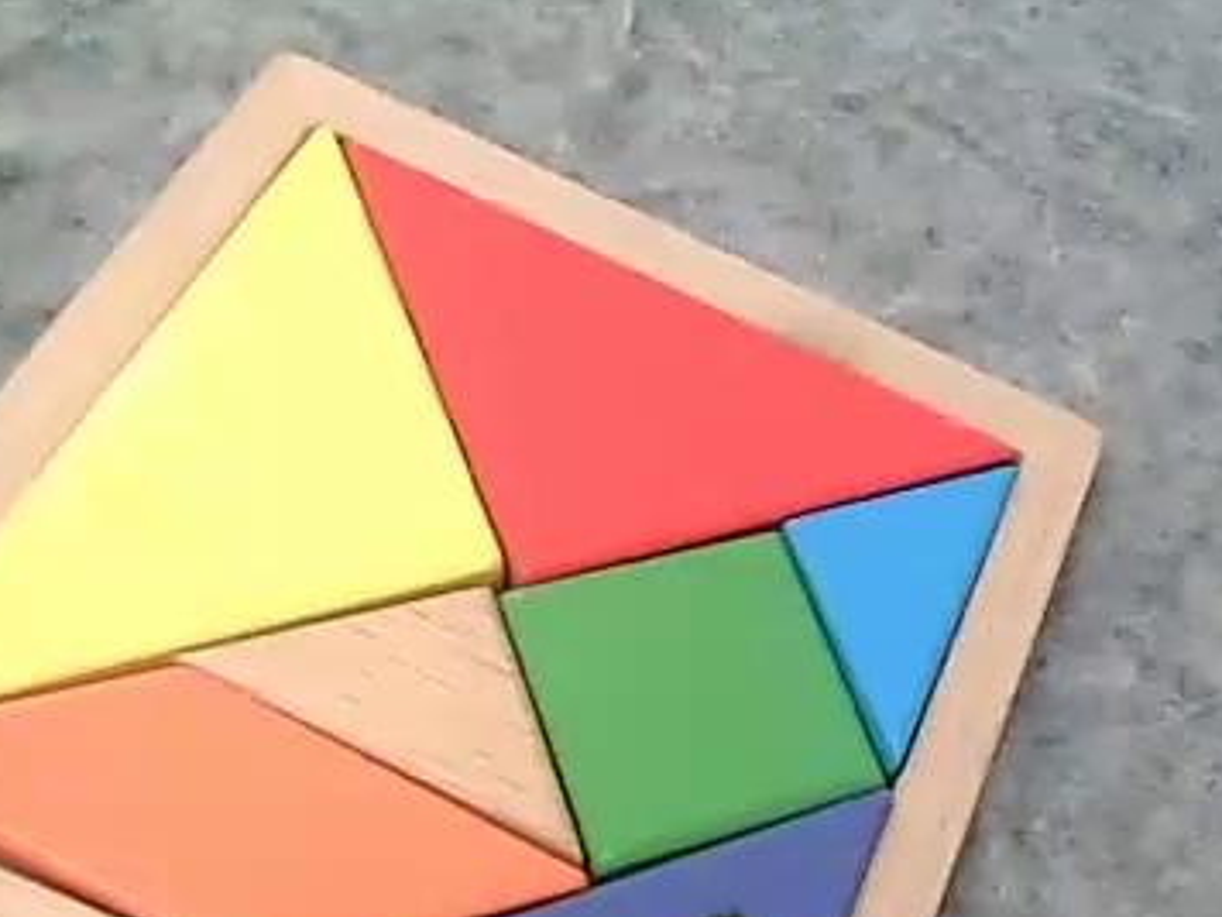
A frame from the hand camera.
(1) How far is the green square from where the picture was taken (mm)? Digits only.
Solution: 185
(2) Looking at the green square, how wide is it (mm)? Digits only.
Solution: 35
(3) depth from camera for the red triangle located at (x=636, y=420)
In mm, please. Digits only.
Solution: 199
(4) How far does the yellow triangle located at (x=262, y=479) lie from the point of view of this shot (mm)? Digits only.
Solution: 184
